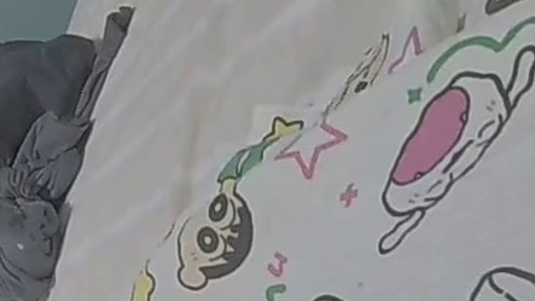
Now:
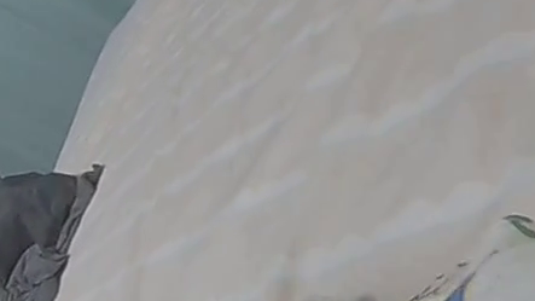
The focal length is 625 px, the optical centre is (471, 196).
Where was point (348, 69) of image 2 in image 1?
out of view
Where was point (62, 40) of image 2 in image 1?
out of view
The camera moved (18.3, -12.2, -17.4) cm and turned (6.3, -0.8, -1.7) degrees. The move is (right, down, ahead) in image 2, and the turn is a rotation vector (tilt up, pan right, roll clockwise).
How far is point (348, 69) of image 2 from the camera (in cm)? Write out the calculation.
In image 1: out of view, so can't triangulate
Depth by eye ≈ 42.2 cm
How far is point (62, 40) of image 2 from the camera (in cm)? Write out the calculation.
In image 1: out of view, so can't triangulate
Depth by eye ≈ 185.6 cm
